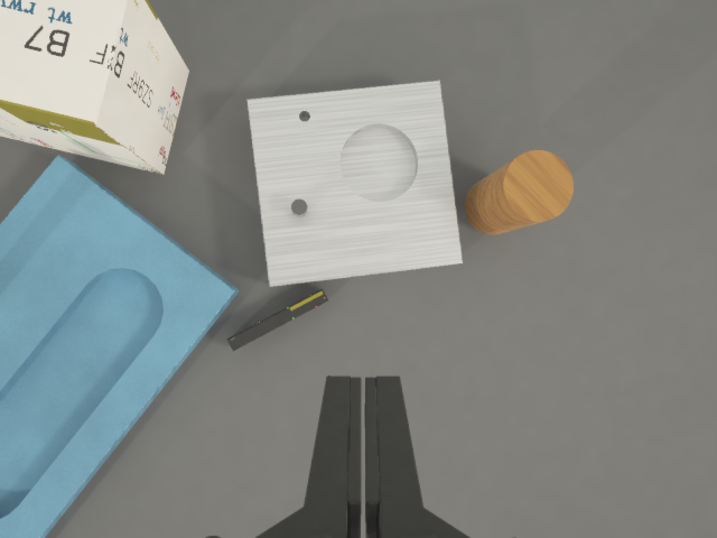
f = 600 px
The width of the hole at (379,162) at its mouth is 0.037 metres.
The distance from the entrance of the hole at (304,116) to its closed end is 0.009 metres.
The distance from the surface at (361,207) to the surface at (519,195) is 0.073 metres.
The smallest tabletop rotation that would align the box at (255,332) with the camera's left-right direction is 28 degrees.
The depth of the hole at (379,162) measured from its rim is 0.007 metres.
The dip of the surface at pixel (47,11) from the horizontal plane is 0 degrees.
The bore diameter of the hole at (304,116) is 0.005 metres.
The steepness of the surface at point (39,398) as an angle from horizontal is 0 degrees.
